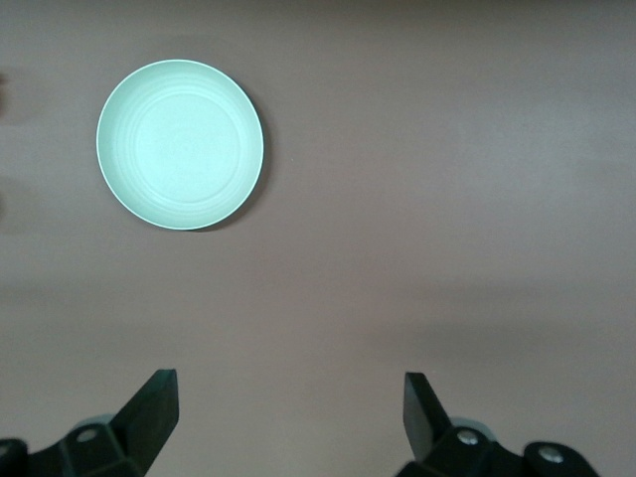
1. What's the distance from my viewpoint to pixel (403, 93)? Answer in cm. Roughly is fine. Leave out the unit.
54
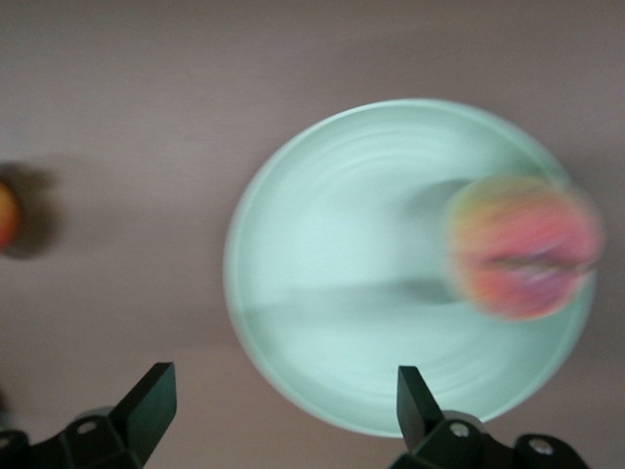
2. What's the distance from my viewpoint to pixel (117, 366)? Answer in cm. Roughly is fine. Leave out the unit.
32
